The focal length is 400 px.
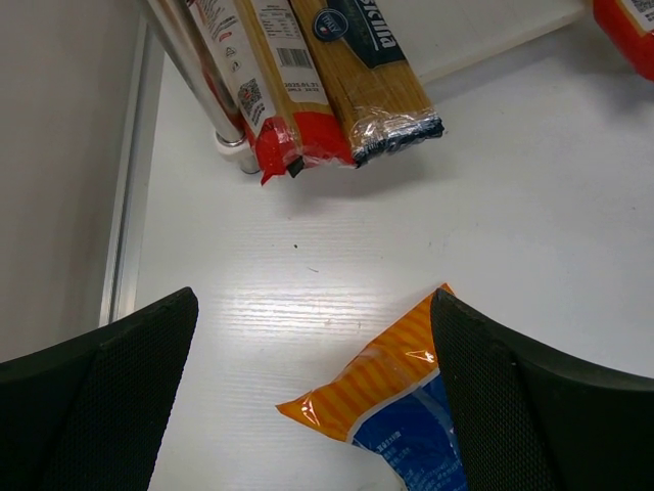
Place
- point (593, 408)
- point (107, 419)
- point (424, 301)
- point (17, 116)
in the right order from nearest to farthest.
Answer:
point (593, 408), point (107, 419), point (424, 301), point (17, 116)

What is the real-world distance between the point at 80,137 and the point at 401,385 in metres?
0.414

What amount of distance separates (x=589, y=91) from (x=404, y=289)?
0.937ft

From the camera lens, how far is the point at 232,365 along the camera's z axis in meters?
0.368

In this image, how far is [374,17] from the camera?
1.085ft

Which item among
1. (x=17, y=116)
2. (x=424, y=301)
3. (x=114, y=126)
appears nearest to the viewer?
(x=424, y=301)

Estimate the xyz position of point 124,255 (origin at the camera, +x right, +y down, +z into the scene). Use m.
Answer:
(-0.207, 0.006, 0.408)

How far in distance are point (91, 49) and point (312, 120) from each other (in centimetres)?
31.3

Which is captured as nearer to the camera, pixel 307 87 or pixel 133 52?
pixel 307 87

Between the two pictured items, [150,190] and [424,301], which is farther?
[150,190]

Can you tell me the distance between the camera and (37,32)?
0.393 meters

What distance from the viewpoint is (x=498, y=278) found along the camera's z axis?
0.373 meters

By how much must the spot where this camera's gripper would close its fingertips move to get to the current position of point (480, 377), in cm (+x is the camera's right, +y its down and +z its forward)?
(4.3, 1.4, -5.3)

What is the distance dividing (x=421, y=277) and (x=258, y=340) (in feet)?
0.535

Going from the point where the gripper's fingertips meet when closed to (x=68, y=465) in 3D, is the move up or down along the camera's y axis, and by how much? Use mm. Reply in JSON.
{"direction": "down", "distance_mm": 25}

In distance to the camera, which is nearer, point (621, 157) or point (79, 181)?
point (621, 157)

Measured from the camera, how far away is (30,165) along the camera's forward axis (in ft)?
1.331

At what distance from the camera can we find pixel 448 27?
0.348 m

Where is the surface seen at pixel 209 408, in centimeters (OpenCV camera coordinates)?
(-10.6, 14.4, 36.1)

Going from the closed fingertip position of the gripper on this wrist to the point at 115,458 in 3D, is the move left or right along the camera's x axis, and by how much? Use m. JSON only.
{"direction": "left", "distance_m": 0.043}

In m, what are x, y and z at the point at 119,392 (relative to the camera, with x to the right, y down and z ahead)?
(-0.049, 0.034, 0.094)

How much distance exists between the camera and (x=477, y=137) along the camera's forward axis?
405 millimetres

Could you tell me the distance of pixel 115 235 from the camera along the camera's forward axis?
1.359ft

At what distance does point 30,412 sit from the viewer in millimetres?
66

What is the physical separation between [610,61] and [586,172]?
130mm

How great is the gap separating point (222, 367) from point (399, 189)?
0.239 metres

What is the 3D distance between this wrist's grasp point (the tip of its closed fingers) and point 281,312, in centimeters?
23.4
